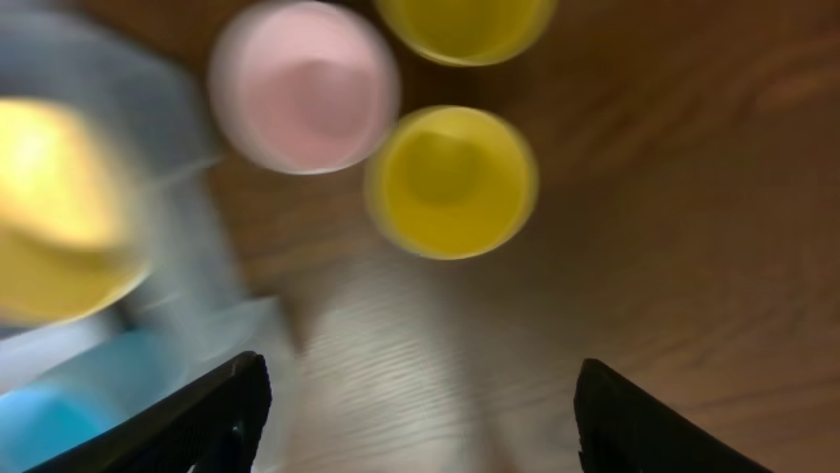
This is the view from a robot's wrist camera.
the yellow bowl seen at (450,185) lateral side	right
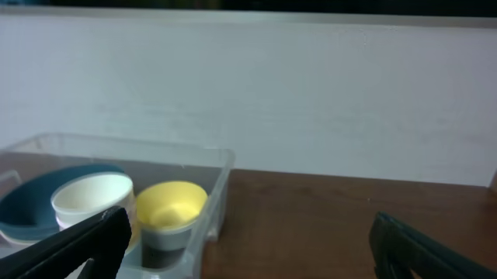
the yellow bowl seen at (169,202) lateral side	left
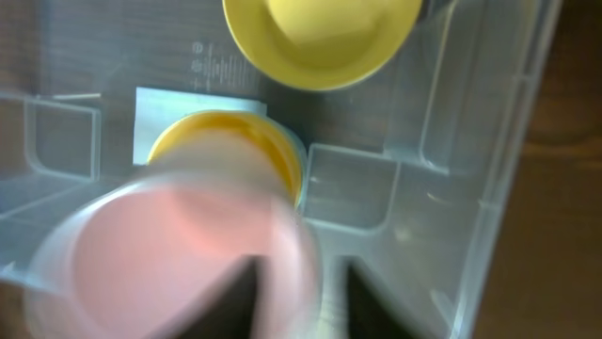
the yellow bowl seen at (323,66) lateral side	right
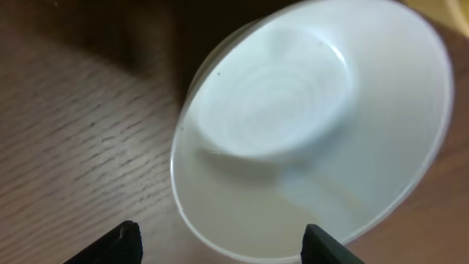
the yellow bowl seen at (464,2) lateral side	right
